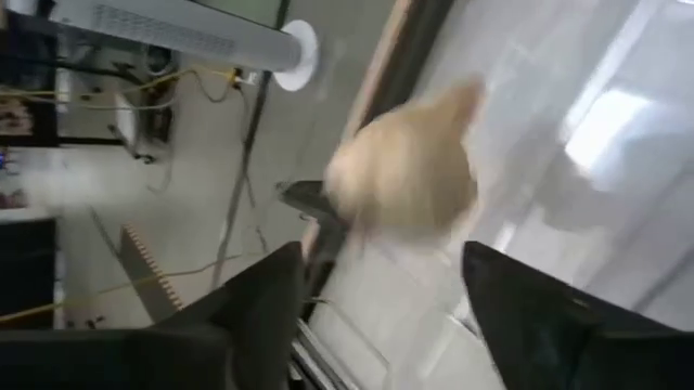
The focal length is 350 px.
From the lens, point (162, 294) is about 297 cm away.
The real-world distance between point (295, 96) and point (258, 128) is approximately 33 cm.
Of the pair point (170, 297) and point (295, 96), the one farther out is point (170, 297).
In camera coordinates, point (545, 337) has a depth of 7 cm.
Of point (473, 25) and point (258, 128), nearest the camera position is point (473, 25).
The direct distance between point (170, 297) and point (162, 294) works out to 19 cm.
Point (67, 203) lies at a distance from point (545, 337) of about 605 cm.
